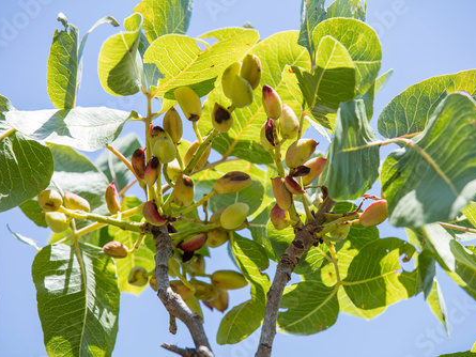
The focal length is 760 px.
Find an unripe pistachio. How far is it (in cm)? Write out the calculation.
Position in the image: (232, 182)
Endpoints: (213, 187), (251, 179)
Span in the image = sqrt((251 - 213)^2 + (187 - 179)^2) = 39 px
Physical span ≈ 2.1 cm
Depth = focal length * physical span / span in the image = 760 * 2.1 / 39 = 40.9 cm
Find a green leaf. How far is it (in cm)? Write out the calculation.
Position in the image: (255, 111)
Endpoints: (225, 156), (296, 31)
Span in the image = sqrt((296 - 225)^2 + (156 - 31)^2) = 144 px
Physical span ≈ 8.0 cm
Depth = focal length * physical span / span in the image = 760 * 8.0 / 144 = 42.2 cm
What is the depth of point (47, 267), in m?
0.420
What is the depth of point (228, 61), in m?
0.389
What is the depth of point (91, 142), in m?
0.371
